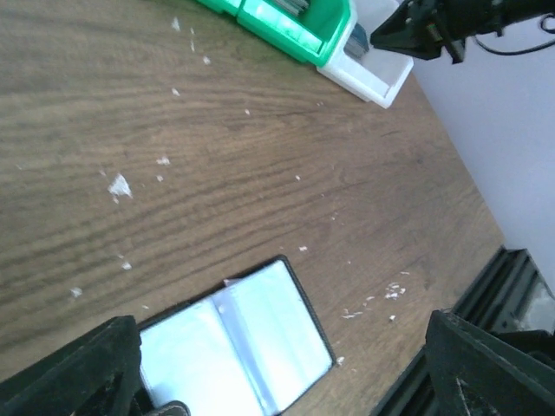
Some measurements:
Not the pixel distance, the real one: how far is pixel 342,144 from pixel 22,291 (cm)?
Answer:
35 cm
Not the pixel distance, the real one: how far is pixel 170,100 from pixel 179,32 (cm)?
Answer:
9 cm
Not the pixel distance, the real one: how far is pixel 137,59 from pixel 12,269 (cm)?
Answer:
20 cm
